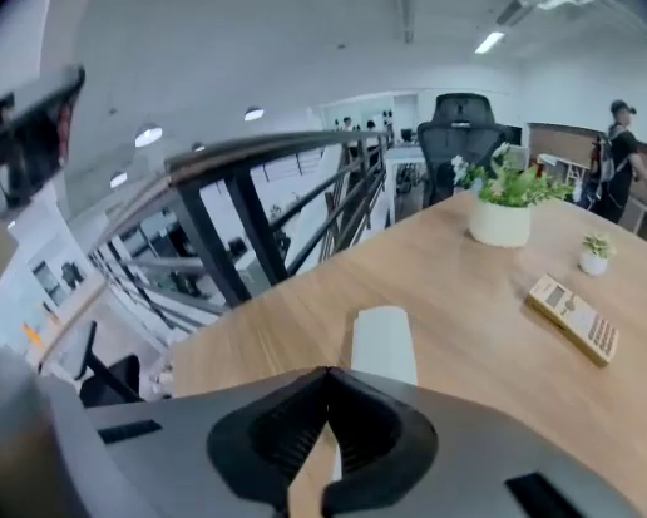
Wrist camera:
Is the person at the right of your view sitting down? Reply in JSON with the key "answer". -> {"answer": "no"}
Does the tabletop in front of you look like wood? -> Yes, light wood.
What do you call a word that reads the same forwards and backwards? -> A palindrome
Identify whichever of the spot at (426, 300) and the spot at (385, 344) lies farther from the camera. -> spot at (426, 300)
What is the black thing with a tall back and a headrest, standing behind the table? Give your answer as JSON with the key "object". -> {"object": "office chair"}
